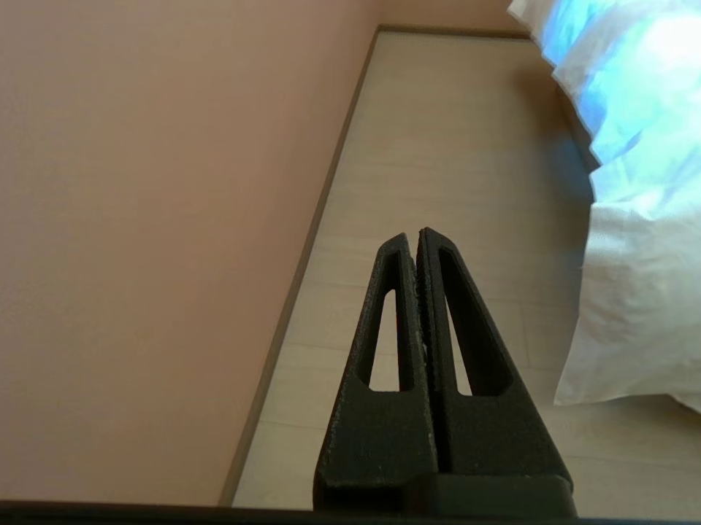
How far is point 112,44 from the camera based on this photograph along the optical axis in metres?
0.448

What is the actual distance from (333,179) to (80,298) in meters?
1.214

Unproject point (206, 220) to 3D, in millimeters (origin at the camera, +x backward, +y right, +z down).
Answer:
(-681, -201, -59)

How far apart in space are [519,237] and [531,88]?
103.2 cm

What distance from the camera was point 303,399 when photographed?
100.0cm

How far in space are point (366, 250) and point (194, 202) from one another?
0.736 metres

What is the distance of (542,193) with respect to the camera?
151.4cm

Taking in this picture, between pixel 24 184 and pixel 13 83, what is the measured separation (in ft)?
0.232

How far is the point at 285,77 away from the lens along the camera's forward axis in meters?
0.992

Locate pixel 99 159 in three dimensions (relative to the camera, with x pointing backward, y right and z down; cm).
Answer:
(-44.5, -22.8, -9.4)

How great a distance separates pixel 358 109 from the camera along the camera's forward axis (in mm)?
1953

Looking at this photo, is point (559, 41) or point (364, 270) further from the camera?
point (559, 41)

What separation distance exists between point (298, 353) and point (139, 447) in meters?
0.545

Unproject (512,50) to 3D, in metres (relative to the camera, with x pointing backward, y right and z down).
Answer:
(-2.384, 0.829, -1.078)

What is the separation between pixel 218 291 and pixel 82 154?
1.157 feet

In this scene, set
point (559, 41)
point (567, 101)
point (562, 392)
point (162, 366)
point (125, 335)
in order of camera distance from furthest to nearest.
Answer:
point (567, 101) > point (559, 41) > point (562, 392) > point (162, 366) > point (125, 335)

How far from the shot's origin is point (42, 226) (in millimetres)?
386

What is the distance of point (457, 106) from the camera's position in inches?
77.15

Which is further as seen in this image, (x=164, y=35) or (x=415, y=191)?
(x=415, y=191)

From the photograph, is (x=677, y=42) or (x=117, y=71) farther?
(x=677, y=42)

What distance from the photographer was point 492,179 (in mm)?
1575

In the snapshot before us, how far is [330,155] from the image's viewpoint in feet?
5.003

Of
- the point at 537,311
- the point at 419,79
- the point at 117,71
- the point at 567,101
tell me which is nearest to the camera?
the point at 117,71
